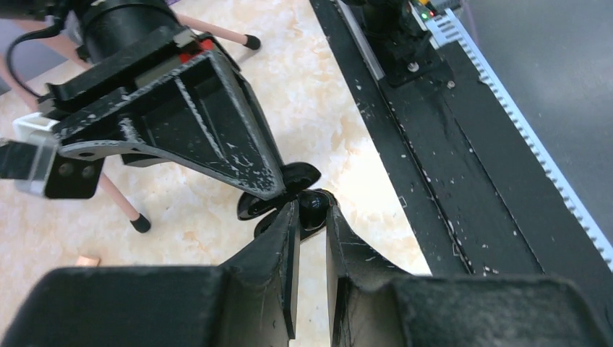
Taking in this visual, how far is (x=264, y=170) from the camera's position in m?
0.163

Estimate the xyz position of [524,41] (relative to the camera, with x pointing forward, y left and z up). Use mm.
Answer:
(382, -264, 163)

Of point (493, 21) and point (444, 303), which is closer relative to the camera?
point (444, 303)

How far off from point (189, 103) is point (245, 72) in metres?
0.345

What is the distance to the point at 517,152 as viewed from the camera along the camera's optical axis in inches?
13.62

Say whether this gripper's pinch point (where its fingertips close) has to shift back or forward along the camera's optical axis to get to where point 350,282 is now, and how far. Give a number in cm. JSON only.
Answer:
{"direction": "back", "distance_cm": 8.7}

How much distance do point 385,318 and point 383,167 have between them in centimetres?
35.6

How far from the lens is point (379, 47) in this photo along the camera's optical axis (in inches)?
16.68

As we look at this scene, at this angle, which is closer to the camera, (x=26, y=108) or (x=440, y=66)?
(x=440, y=66)

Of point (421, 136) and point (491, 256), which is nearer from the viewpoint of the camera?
point (491, 256)

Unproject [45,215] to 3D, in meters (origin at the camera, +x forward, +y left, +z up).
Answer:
(0.505, 0.435, -0.069)

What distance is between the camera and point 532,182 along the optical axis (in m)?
0.334

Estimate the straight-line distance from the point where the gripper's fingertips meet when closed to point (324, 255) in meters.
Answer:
0.239

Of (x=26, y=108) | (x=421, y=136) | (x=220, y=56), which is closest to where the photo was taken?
(x=220, y=56)

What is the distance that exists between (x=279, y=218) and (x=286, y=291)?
1.99 inches

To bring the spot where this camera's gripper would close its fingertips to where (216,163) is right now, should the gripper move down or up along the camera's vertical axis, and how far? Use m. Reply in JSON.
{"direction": "up", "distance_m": 0.025}

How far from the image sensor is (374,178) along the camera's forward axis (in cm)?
38.5

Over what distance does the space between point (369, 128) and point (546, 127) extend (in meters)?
0.198

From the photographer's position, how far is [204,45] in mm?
166

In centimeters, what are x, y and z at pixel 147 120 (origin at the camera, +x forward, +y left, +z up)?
(17.4, 9.2, 3.0)

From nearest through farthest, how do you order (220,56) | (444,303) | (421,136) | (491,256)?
1. (444,303)
2. (220,56)
3. (491,256)
4. (421,136)

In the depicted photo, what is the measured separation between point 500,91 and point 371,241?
0.237 metres

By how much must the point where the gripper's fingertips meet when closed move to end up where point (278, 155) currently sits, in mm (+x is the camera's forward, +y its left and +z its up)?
(43, 20, 30)

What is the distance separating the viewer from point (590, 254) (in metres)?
0.303

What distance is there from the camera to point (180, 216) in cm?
43.9

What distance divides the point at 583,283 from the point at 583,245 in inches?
1.44

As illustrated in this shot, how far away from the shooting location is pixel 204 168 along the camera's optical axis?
0.545ft
